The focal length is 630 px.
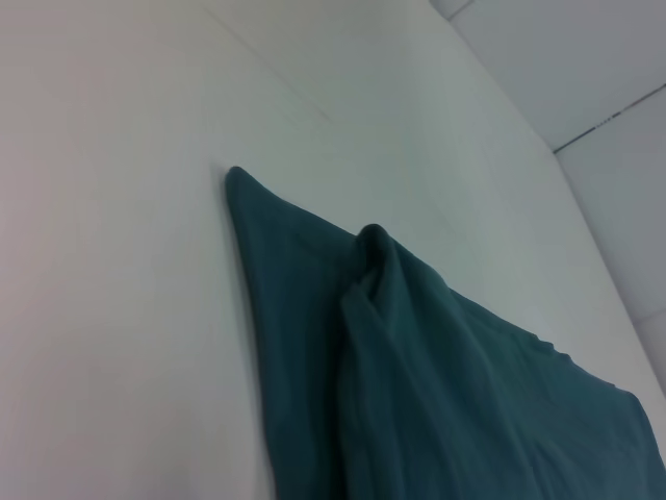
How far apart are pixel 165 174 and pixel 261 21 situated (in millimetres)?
205

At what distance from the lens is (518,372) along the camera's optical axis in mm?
451

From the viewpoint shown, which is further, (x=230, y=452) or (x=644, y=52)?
(x=644, y=52)

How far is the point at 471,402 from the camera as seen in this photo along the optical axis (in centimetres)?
31.4

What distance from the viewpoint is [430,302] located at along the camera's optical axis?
31.9cm

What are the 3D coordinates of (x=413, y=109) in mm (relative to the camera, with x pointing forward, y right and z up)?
(614, 84, 140)

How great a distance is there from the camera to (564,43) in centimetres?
104.9

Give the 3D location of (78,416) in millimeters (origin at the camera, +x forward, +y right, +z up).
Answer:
(178, -69, -45)

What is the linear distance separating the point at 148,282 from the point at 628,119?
113.7cm

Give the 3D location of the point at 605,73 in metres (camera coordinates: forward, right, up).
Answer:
(1.100, 0.479, 0.311)

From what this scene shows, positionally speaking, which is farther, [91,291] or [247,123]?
[247,123]

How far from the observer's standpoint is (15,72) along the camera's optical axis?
0.23 metres

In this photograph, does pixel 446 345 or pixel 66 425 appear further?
pixel 446 345

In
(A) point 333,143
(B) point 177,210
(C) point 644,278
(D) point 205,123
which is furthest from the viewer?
(C) point 644,278

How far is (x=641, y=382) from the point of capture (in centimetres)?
82.3

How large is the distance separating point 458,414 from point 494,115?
70.9cm

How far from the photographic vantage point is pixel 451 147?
654 mm

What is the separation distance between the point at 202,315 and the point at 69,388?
65 mm

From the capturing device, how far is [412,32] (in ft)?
2.51

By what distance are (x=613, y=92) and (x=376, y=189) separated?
2.863 feet

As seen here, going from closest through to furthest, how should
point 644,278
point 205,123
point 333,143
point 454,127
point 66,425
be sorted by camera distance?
1. point 66,425
2. point 205,123
3. point 333,143
4. point 454,127
5. point 644,278

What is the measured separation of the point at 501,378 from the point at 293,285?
19.9 cm

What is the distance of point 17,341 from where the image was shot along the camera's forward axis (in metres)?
0.17
